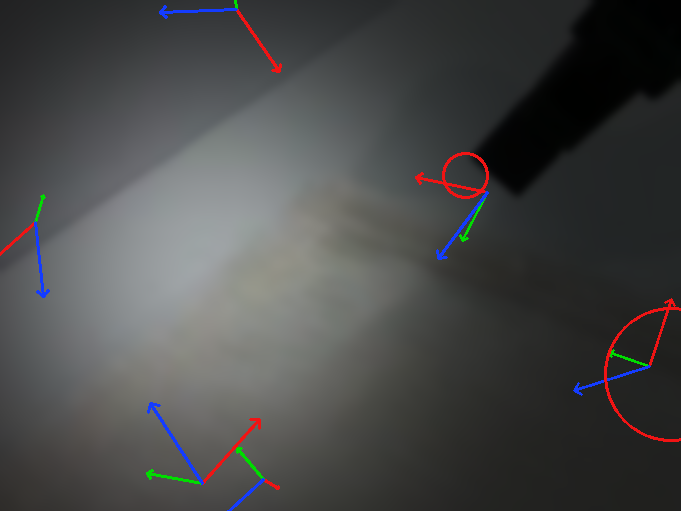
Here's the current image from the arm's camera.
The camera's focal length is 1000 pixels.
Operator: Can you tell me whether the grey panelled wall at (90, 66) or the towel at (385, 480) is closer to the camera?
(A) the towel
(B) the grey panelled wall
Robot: A
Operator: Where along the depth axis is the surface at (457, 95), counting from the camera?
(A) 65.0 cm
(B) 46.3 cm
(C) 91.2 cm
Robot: B
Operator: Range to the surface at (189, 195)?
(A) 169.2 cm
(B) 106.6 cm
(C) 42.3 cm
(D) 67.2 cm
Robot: C
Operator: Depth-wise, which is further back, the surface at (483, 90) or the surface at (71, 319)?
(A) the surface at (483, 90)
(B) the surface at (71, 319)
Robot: A
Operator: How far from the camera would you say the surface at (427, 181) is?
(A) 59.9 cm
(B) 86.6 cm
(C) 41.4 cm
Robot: C
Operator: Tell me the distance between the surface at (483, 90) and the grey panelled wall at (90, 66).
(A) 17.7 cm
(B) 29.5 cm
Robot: A
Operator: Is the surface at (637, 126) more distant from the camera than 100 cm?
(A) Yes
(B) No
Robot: B
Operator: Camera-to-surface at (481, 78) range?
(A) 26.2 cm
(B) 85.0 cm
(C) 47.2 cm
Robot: C
